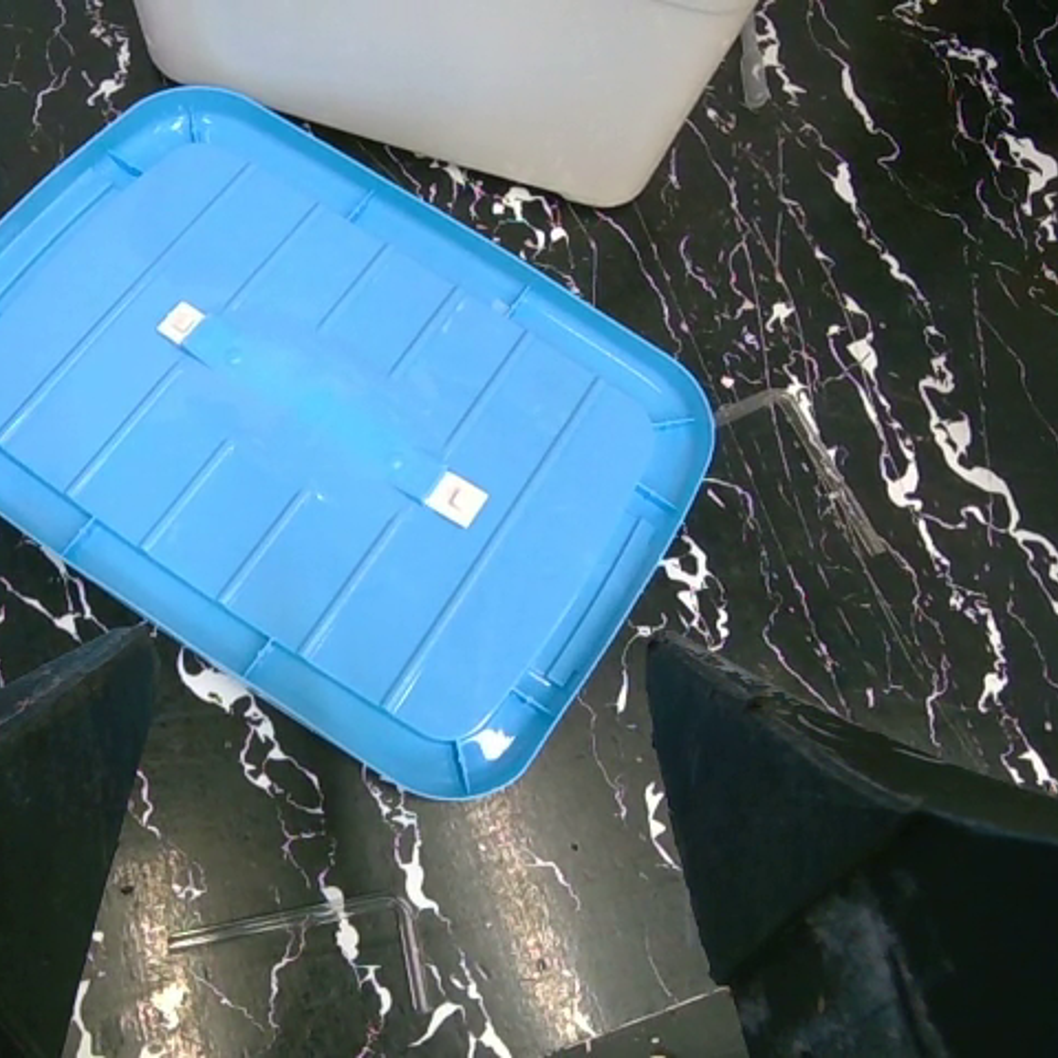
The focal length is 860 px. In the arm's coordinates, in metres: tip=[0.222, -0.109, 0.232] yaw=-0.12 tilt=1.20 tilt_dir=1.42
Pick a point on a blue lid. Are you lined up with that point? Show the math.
Blue lid: at (294, 430)
Where the gripper would land if lowered straight down: (351, 752)
Gap right in the picture ≈ -0.030 m
Gap up in the picture ≈ 0.143 m
Picture right, in the arm's axes = (cos(yaw), sin(yaw)) = (cos(-0.12), sin(-0.12)) = (0.993, -0.120)
Picture up, in the arm's axes = (-sin(yaw), cos(yaw)) = (0.120, 0.993)
Move = gap right * picture right + gap up * picture up = -0.030 * (0.993, -0.120) + 0.143 * (0.120, 0.993) = (-0.013, 0.146) m
Target = tip + move = (0.222, -0.109) + (-0.013, 0.146) = (0.209, 0.037) m
Length of the move = sqrt((-0.013)^2 + 0.146^2) = 0.147 m
Lined up (within 0.02 m)? 0.147 >= 0.02, so no
